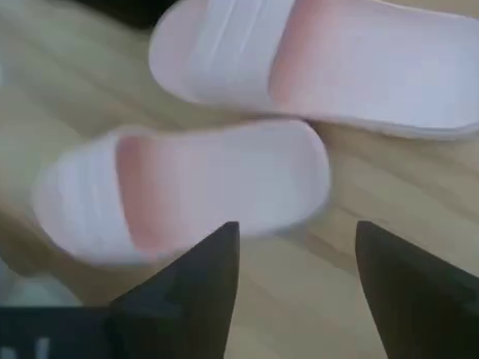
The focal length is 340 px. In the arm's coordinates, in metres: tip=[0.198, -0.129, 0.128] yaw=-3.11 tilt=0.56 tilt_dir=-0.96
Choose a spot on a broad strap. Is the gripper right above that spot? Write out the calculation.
Broad strap: pixel (248, 11)
Spot straight below the gripper: (348, 219)
Error right in the picture: about -0.057 m
Error up in the picture: about 0.138 m
Picture right, in the arm's axes = (cos(yaw), sin(yaw)) = (cos(-3.11), sin(-3.11)) = (-1.000, -0.032)
Picture up, in the arm's axes = (-sin(yaw), cos(yaw)) = (0.032, -1.000)
Move = error right * picture right + error up * picture up = -0.057 * (-1.000, -0.032) + 0.138 * (0.032, -1.000) = (0.061, -0.136) m
New position = tip + move = (0.198, -0.129) + (0.061, -0.136) = (0.259, -0.265) m
Distance to move = sqrt(0.061^2 + (-0.136)^2) = 0.149 m
Lined up (within 0.02 m)? 0.149 >= 0.02, so no
